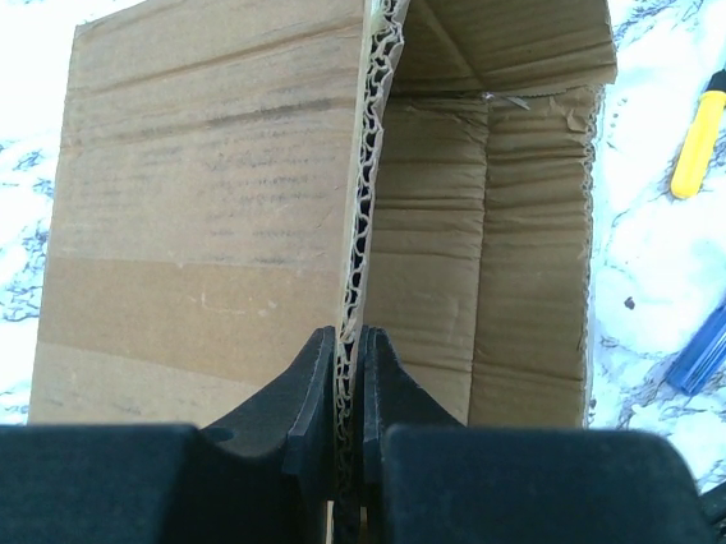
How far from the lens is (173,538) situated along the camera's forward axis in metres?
0.03

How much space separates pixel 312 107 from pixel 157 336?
112 millimetres

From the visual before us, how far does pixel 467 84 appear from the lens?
28.0 cm

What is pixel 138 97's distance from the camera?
0.24m

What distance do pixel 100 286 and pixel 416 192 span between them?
0.18m

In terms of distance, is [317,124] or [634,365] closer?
[317,124]

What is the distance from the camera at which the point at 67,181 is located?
0.27 meters

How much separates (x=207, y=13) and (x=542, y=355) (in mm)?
230

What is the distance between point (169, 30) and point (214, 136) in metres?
0.07

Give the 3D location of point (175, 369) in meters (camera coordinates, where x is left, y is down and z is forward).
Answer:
(0.074, 0.039, 0.200)

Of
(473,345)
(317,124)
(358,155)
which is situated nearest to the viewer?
(358,155)

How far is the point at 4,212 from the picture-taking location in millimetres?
418

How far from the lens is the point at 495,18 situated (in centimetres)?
21.9

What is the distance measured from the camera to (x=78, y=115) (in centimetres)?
26.5

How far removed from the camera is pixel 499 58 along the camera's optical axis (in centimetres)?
25.0

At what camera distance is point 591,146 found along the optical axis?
256mm

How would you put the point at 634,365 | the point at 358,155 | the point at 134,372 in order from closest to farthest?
the point at 358,155 → the point at 134,372 → the point at 634,365

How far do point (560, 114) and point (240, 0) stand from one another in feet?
0.56

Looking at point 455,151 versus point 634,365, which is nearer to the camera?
point 455,151

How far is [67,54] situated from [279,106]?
35.0 centimetres

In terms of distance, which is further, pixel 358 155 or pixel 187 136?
pixel 187 136

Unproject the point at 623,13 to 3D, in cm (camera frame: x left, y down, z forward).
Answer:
(-20.6, -20.5, 38.9)

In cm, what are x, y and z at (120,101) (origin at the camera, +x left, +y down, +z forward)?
(11.8, -8.3, 24.6)
